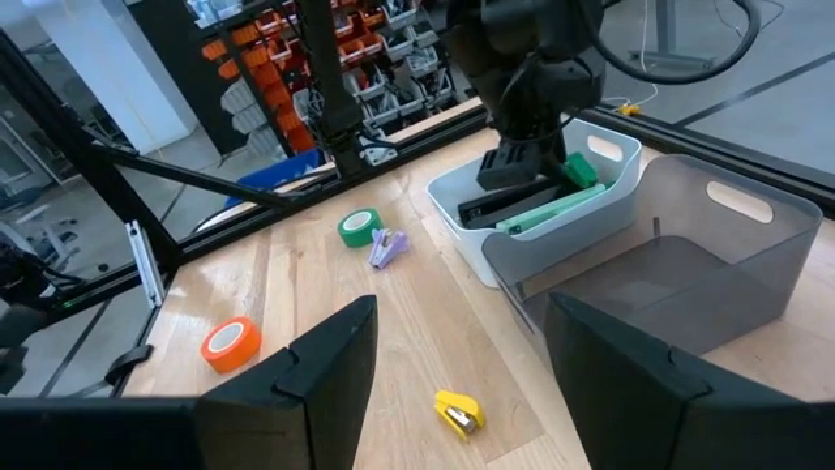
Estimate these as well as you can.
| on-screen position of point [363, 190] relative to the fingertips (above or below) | Above. |
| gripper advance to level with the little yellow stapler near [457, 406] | 15.4 centimetres. |
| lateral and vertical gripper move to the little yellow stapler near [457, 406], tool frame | Right: 1.7 centimetres; down: 17.2 centimetres. |
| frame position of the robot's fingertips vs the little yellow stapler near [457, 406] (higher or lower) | Higher. |
